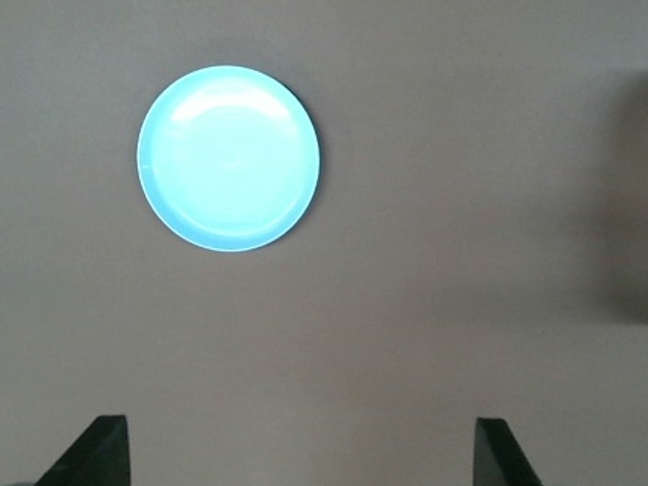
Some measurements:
Judging by the image, how wide do you think the light blue plate is? Roughly is fine. 18 cm.
